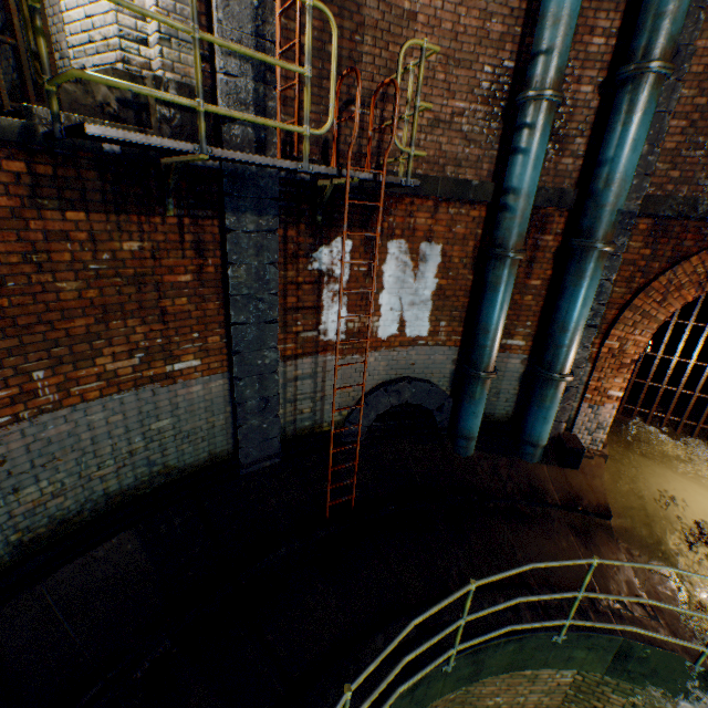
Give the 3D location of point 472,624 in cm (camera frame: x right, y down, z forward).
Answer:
(138, 315, 412)

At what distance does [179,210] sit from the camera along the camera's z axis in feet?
12.9

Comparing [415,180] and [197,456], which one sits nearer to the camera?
[415,180]

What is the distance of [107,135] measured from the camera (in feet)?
8.04

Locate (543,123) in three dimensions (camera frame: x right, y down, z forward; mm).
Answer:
(2525, -3069, 4711)

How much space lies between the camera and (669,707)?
4562 millimetres

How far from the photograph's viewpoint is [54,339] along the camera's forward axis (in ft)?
11.4

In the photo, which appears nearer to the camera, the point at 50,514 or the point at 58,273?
the point at 58,273

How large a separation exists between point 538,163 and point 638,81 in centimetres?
145

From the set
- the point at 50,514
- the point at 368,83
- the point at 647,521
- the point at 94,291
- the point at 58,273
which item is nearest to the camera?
the point at 58,273

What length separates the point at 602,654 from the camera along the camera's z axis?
424cm

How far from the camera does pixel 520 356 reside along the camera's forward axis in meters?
6.58

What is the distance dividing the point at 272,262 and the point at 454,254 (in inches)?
118

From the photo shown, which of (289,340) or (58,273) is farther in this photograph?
(289,340)

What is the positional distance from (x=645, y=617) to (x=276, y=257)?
6439 millimetres

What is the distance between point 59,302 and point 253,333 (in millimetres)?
2041

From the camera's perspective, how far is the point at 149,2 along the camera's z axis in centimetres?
323

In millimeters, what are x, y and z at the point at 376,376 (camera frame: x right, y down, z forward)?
(406, 406, 6332)

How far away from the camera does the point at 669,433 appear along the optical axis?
862cm

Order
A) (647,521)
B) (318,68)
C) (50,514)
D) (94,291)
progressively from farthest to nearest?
(647,521) > (318,68) > (50,514) > (94,291)

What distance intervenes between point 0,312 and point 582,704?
851cm

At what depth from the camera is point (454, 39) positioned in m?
4.71

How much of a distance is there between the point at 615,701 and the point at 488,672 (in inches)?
89.9
